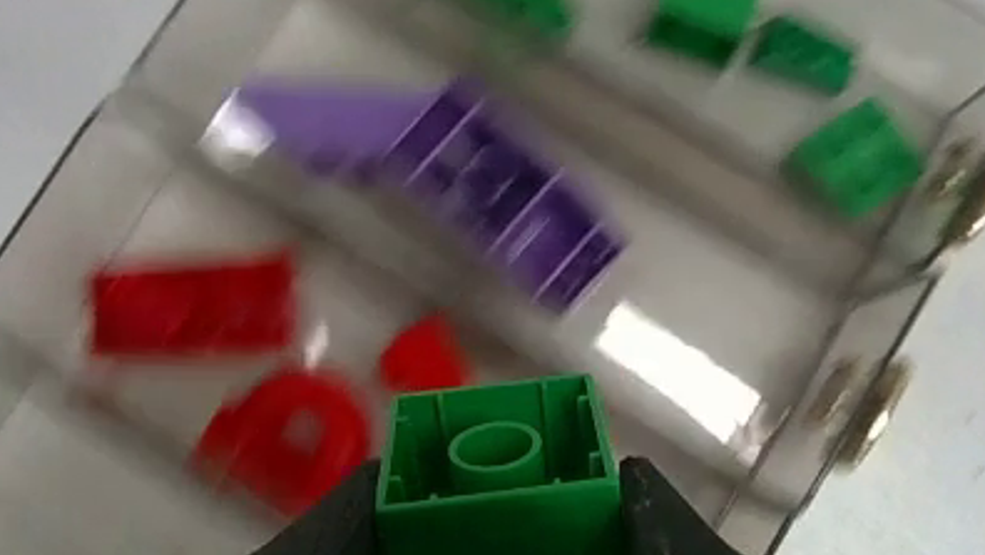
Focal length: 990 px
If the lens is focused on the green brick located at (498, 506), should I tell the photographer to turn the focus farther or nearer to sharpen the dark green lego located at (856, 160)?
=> farther
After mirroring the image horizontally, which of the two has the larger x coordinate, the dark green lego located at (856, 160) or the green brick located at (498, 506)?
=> the green brick
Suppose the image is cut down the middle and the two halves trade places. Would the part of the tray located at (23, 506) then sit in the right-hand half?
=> yes
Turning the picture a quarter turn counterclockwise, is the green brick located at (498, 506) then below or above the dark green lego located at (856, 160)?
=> below
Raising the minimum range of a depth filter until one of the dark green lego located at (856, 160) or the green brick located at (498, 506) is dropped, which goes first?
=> the green brick
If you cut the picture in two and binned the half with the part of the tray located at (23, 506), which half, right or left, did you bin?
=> left
